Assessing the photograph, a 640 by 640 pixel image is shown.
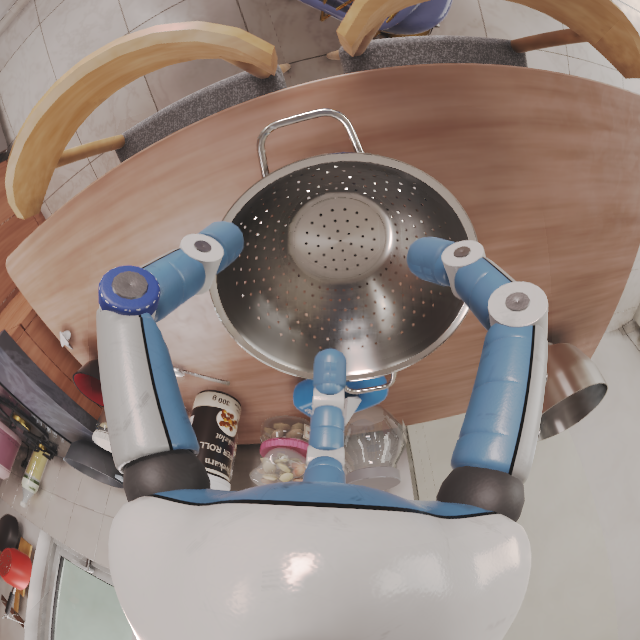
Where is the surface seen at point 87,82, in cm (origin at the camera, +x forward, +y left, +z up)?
(17.5, 25.7, 26.2)

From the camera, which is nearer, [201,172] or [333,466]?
[333,466]

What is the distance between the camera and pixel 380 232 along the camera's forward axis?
31.9cm

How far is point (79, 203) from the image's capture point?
0.947 feet

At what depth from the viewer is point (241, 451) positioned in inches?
29.06

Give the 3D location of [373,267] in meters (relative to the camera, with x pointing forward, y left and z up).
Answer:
(0.350, -0.065, 0.064)

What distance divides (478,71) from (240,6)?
36.21 inches

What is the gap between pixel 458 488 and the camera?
45 mm

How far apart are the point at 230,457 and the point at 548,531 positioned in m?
1.550

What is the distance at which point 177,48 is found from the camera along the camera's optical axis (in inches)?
7.17

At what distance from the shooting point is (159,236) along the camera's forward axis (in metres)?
0.335

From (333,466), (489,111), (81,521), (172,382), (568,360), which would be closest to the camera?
(172,382)

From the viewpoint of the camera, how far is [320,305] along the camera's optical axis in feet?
1.188

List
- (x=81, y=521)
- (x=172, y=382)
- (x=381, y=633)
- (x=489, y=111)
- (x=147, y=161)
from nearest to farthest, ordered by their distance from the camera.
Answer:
(x=381, y=633), (x=172, y=382), (x=489, y=111), (x=147, y=161), (x=81, y=521)

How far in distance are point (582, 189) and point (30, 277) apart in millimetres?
924

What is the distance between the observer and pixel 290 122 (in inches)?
6.14

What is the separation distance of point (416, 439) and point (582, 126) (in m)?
1.596

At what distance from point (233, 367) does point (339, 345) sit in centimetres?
24.6

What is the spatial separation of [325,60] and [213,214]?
0.812 metres

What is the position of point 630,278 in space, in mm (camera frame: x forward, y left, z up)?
(1194, -2115, 283)

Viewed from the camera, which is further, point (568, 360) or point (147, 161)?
point (568, 360)

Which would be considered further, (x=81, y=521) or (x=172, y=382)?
(x=81, y=521)

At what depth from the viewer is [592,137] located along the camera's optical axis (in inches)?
8.51
